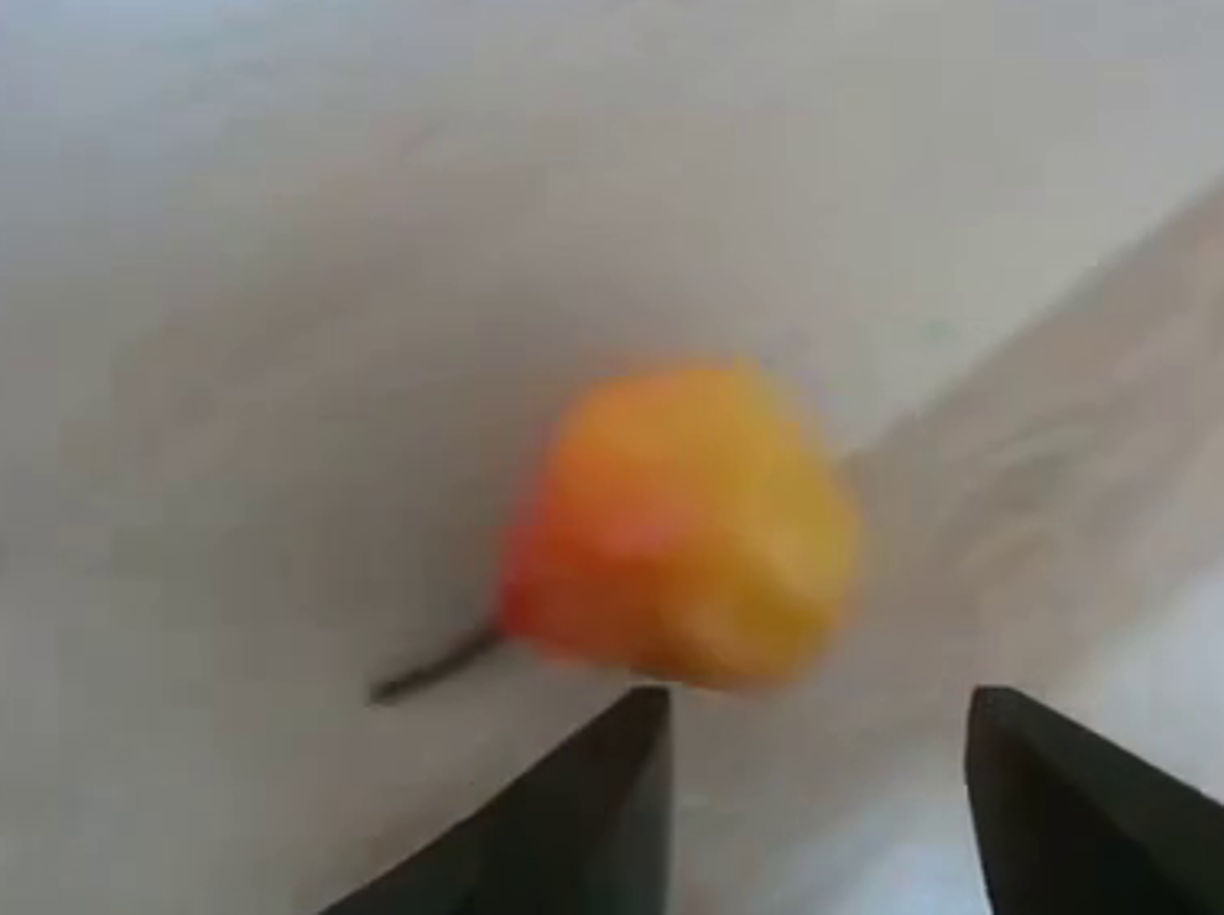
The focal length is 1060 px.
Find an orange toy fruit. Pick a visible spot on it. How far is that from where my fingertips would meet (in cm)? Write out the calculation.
Where the fingertips would meet: pixel (838, 732), depth ≈ 11.0 cm
Orange toy fruit: pixel (680, 553), depth ≈ 10.0 cm
Forward = object depth - fingertip depth = 10.0 - 11.0 = -1.0 cm
Right of the fingertips ≈ -1.6 cm
Down from the fingertips ≈ -1.9 cm
Straight-line distance = √(forward² + right² + down²) = √((-1.0)² + (-1.6)² + (-1.9)²) = 2.7 cm
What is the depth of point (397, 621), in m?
0.111
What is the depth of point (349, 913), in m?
0.060
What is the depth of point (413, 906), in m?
0.061
